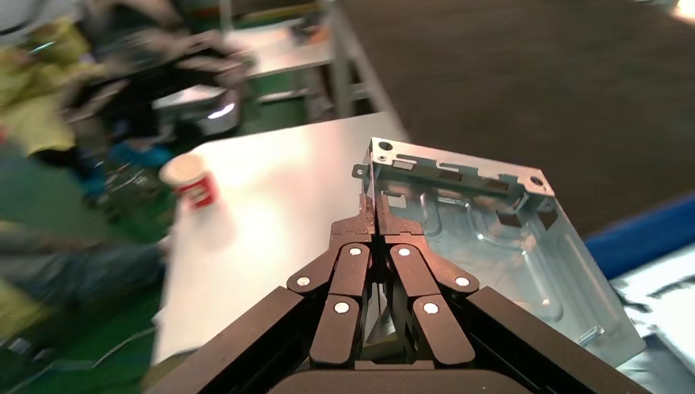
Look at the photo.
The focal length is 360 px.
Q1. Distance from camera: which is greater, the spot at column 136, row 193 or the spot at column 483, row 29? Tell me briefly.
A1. The spot at column 136, row 193, by depth.

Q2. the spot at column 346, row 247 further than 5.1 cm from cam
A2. Yes.

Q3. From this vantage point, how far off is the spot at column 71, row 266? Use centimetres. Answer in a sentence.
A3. I'd say 123.5 cm.

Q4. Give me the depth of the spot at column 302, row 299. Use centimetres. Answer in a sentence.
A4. Its depth is about 9.6 cm.

